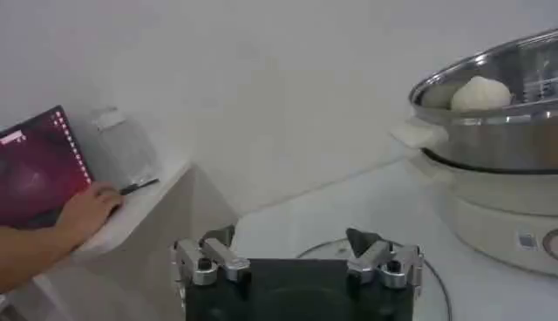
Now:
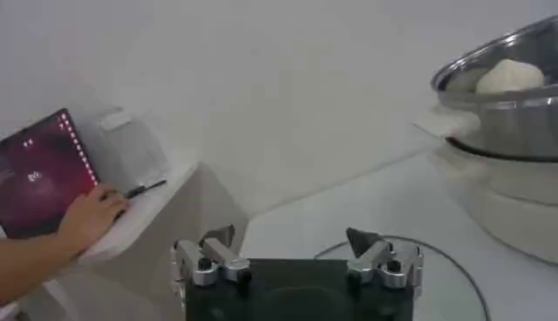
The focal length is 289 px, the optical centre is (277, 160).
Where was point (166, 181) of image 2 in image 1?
[158, 180]
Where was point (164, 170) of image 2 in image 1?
[156, 169]
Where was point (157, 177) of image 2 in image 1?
[149, 176]
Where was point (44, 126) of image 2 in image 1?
[38, 122]
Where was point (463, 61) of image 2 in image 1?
[438, 77]
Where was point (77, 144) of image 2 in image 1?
[70, 141]
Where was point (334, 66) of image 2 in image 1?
[323, 74]
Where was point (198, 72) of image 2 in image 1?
[192, 75]
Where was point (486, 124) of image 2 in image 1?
[454, 138]
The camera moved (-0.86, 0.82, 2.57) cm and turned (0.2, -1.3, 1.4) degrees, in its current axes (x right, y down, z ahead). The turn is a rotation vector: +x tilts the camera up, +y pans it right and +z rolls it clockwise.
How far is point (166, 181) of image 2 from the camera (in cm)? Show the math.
In image 1: (158, 180)
Lens distortion: small
Without the rotation = (158, 180) rotated by (-0.2, 1.3, -1.4) degrees = (166, 184)
Parallax in y = 184 - 181 = 3 px, too small to triangulate
Estimated depth ≈ 65.9 cm
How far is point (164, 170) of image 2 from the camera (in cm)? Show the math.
In image 1: (156, 169)
Lens distortion: small
Without the rotation = (156, 169) rotated by (-0.2, 1.3, -1.4) degrees = (164, 173)
Parallax in y = 173 - 170 = 3 px, too small to triangulate
Estimated depth ≈ 75.3 cm
